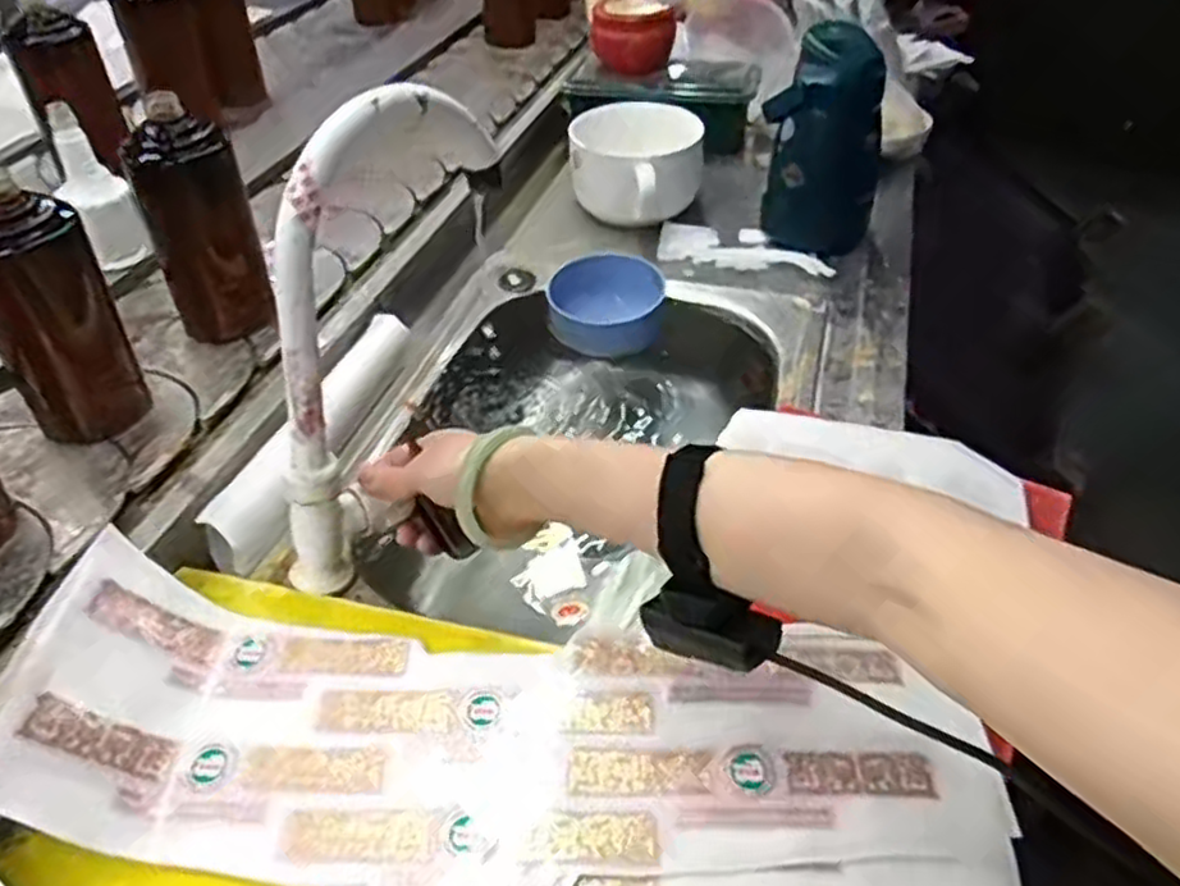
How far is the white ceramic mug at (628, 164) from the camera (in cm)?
92.8
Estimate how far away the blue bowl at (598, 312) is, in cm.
80.8
